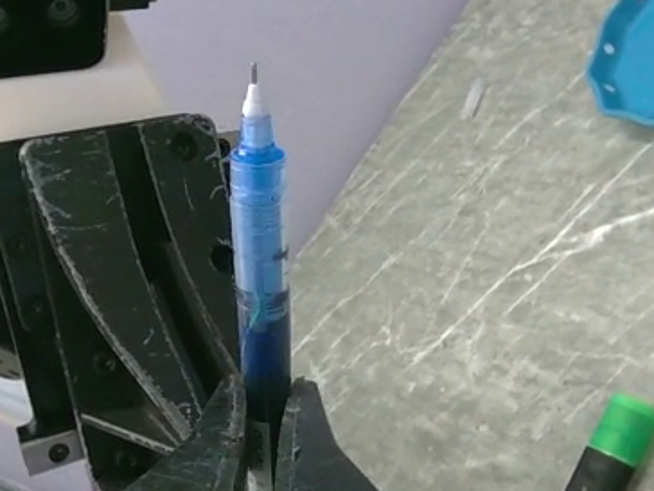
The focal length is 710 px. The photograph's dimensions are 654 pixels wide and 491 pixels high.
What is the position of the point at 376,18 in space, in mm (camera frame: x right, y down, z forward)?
(55, -255, 827)

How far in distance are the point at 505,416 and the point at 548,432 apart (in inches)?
1.45

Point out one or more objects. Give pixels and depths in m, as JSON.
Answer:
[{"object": "green marker", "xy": [611, 455], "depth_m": 0.353}, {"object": "table", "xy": [516, 240], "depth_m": 0.531}, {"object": "blue pen", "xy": [261, 268], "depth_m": 0.120}]

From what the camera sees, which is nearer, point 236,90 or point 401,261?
point 401,261

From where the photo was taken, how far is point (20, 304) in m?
0.187

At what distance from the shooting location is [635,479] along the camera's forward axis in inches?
13.93

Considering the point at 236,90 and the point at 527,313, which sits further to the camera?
the point at 236,90

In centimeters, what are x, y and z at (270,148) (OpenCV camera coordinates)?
(-0.9, -1.5, 11.3)

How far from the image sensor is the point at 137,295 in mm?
168

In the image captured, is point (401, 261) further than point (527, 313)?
Yes

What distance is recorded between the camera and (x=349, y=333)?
64.2cm

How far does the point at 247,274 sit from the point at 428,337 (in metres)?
0.443

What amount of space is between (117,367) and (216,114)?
0.634 meters

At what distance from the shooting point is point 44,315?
0.618 ft

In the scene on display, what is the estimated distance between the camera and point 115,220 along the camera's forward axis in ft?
0.570

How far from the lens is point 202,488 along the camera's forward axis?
0.085 meters

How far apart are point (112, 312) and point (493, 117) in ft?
1.763

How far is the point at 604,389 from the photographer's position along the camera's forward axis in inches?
15.70
